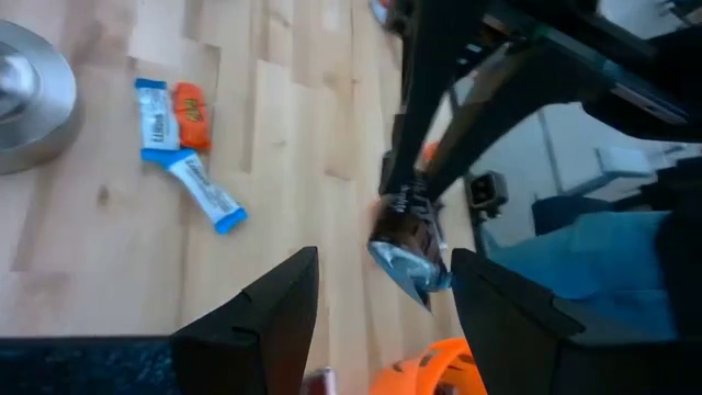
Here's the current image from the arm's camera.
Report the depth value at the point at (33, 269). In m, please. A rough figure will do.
0.27 m.
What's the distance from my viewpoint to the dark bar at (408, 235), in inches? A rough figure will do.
4 in.
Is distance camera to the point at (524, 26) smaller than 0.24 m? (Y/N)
Y.
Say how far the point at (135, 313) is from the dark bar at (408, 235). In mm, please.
284 mm.
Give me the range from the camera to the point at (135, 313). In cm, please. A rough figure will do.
29 cm.
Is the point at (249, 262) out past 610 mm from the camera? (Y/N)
N.
